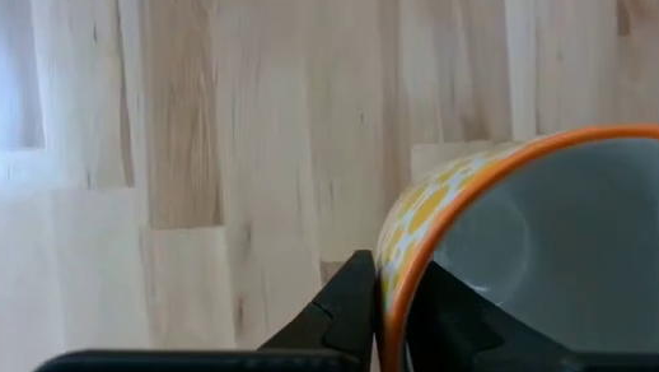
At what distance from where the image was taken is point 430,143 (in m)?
0.18

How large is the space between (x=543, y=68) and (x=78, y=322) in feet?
0.82

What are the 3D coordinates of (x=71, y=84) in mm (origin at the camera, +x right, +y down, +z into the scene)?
(-125, -49, 209)

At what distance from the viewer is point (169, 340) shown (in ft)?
0.67

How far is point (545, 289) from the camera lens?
15.4 centimetres

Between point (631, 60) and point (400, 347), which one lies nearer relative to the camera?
point (400, 347)

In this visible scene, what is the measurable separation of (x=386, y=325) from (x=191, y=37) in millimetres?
172

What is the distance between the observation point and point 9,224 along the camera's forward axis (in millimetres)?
217

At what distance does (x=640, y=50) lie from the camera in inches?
6.41

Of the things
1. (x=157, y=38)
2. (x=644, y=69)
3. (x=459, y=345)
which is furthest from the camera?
(x=157, y=38)

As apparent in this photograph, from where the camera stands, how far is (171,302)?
0.20 meters

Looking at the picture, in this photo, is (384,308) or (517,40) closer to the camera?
(384,308)

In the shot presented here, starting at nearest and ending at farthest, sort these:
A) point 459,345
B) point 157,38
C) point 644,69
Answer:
point 459,345 → point 644,69 → point 157,38

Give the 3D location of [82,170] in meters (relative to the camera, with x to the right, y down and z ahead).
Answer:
(-0.121, -0.008, 0.209)

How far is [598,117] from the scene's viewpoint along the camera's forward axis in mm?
166

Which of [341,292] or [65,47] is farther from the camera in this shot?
[65,47]

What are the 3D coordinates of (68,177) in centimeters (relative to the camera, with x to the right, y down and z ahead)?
(-12.9, -0.4, 21.1)

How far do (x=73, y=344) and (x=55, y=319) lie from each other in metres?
0.02

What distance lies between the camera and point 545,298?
15.3 centimetres

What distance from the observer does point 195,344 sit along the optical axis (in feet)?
0.66

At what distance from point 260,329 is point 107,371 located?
0.555 ft

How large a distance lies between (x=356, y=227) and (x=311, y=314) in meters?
0.12

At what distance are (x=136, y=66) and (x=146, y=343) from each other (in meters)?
0.13
